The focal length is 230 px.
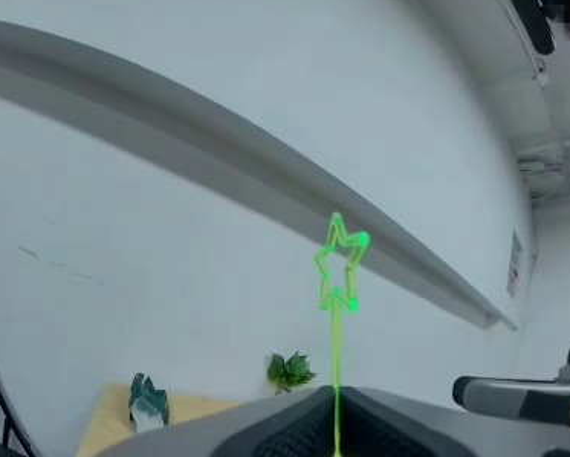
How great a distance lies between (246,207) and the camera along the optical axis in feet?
2.453

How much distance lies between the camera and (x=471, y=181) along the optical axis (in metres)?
1.122

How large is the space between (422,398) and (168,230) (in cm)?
159.3

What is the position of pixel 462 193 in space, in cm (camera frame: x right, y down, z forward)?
(95.0, -23.5, 104.7)

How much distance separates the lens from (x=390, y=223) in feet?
2.670

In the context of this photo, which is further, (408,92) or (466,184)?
(466,184)

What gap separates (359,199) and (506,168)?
6.347 ft

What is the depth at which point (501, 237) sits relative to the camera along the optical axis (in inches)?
51.57

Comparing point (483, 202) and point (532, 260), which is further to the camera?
point (532, 260)

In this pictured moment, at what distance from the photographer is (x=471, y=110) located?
1.255 metres

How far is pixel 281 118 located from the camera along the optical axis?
639mm

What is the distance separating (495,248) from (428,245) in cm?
96.5

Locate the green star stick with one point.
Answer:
(336, 343)

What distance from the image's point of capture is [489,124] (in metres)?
1.419

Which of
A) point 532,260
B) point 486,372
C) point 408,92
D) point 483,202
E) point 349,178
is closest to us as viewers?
point 349,178

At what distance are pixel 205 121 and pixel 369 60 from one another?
0.686 meters

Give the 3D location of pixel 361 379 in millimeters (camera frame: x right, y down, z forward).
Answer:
(323, 675, 848)

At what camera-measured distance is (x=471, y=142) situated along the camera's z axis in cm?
118.4
